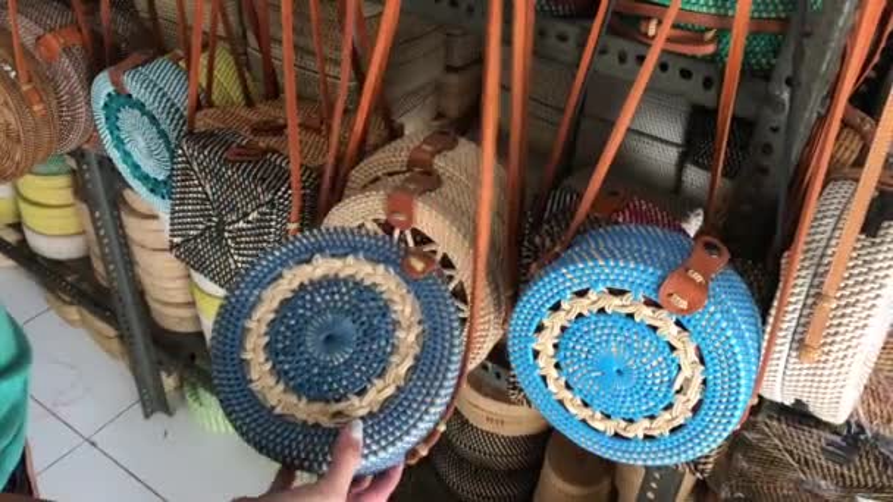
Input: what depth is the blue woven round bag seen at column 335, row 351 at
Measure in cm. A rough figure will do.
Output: 101 centimeters
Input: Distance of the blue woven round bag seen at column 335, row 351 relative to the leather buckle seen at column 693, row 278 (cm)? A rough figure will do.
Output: 30 centimeters
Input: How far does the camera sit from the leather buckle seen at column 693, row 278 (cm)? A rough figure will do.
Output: 92 centimeters
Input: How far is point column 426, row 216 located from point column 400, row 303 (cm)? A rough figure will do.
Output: 8 centimeters
